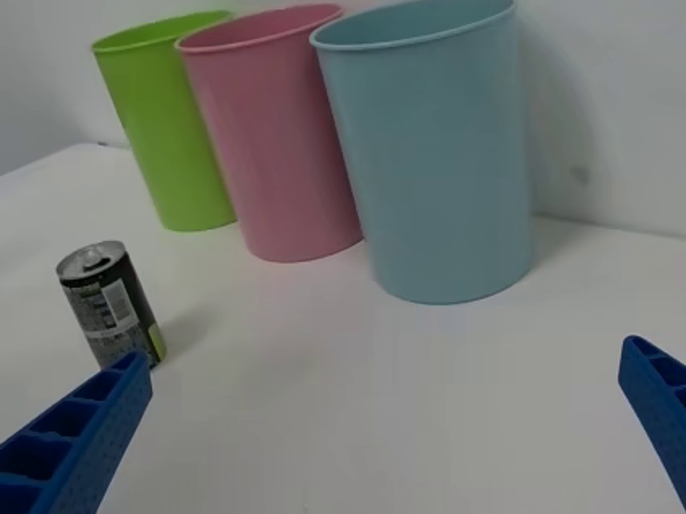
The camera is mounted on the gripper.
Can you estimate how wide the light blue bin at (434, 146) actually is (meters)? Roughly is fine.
0.14 meters or so.
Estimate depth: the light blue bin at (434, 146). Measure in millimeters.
Depth: 464 millimeters.
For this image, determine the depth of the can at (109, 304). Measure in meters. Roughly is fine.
The can at (109, 304) sits about 0.48 meters away.
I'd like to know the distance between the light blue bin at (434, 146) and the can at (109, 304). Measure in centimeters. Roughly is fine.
Somewhere around 27 centimeters.
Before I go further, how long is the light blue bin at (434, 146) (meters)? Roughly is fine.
Around 0.26 meters, longest side.
